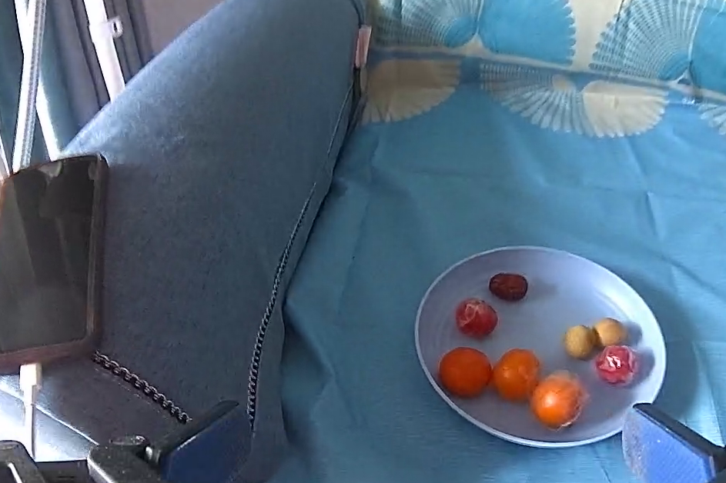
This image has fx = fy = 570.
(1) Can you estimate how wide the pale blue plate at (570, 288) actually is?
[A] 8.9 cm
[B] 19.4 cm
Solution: [B] 19.4 cm
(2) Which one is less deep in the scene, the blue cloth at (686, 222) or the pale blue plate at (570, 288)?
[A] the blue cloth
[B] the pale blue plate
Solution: [B] the pale blue plate
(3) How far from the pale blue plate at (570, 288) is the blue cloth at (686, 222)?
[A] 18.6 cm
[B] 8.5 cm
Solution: [A] 18.6 cm
